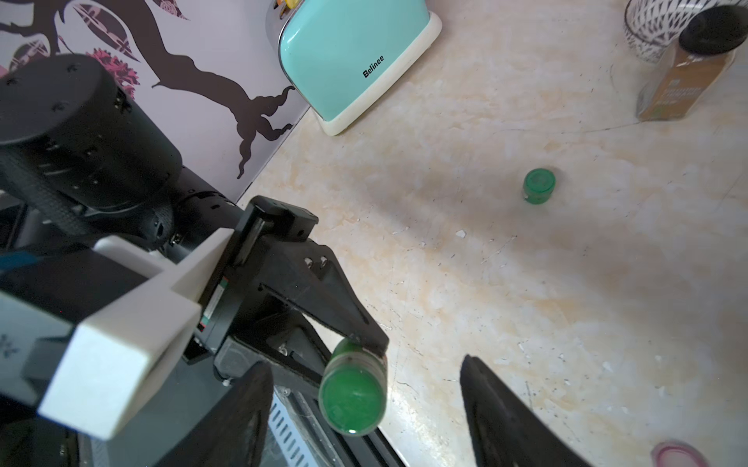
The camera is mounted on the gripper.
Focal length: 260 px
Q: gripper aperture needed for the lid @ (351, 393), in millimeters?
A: Around 29 mm.
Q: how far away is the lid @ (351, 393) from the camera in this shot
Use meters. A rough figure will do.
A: Around 0.12 m.
